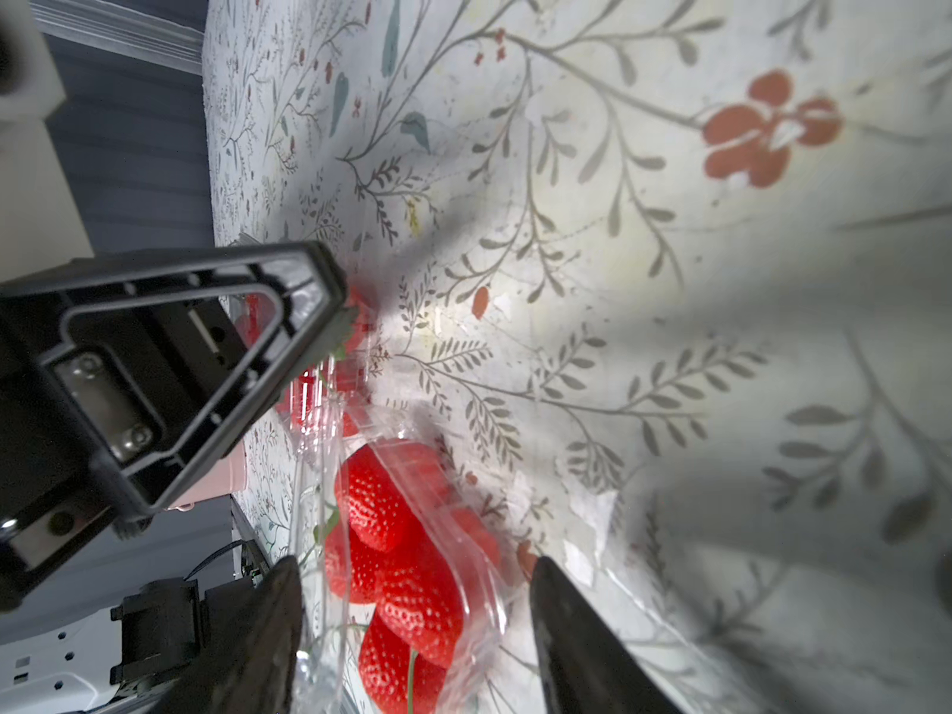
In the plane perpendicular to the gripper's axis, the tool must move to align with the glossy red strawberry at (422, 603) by 0.1 centimetres right and 3.4 centimetres down.
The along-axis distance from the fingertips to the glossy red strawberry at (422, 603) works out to 1.7 centimetres.
